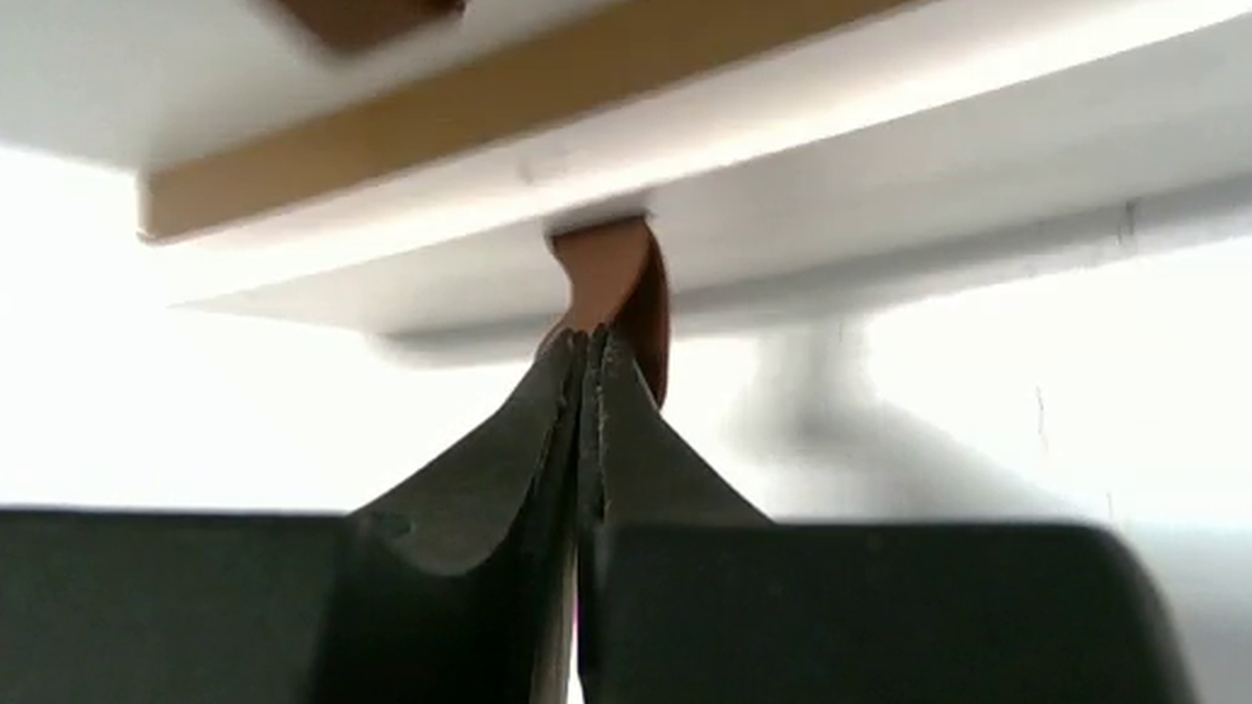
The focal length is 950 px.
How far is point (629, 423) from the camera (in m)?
0.104
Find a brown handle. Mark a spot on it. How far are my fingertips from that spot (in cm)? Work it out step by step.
Where the fingertips would meet: pixel (591, 355), depth ≈ 14.9 cm
Brown handle: pixel (612, 260), depth ≈ 16.3 cm
Forward = object depth − fingertip depth = 16.3 − 14.9 = 1.4 cm
Right of the fingertips ≈ 0.3 cm
Down from the fingertips ≈ -1.5 cm
Total distance = √(forward² + right² + down²) = √(1.4² + 0.3² + (-1.5)²) = 2.1 cm
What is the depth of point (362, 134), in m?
0.176
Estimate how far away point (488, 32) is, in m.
0.153
